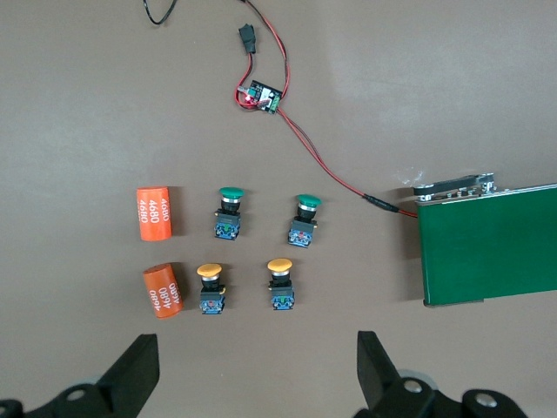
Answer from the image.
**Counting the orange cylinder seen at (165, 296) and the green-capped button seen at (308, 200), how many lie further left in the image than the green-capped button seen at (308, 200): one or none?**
One.

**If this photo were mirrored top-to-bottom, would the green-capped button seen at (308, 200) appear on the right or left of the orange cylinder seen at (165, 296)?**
Right.

